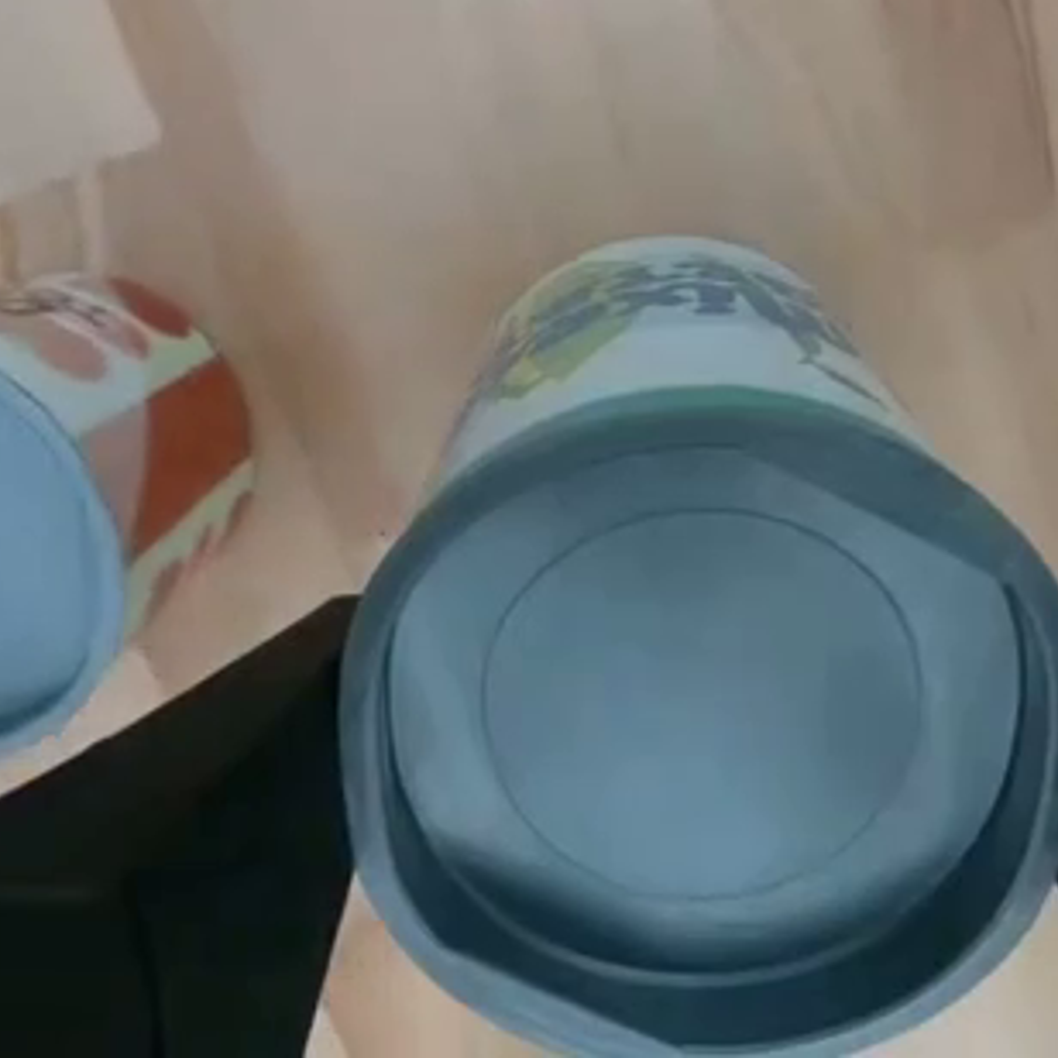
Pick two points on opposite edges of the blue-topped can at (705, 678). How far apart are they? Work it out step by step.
Physical span ≈ 6.0 cm
Edges: (402, 943), (946, 469)
Span in the image = √((946 − 402)² + (943 − 469)²) = 722 px
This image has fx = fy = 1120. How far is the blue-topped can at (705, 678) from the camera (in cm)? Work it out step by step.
Distance from the camera = focal length × physical span / span in the image = 1120 × 6.0 / 722 = 9.3 cm
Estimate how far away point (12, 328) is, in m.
0.15
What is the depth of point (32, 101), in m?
0.19
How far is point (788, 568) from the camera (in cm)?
9.2
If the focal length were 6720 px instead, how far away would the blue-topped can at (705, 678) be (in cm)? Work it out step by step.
Distance from the camera = focal length × physical span / span in the image = 6720 × 6.0 / 722 = 55.8 cm
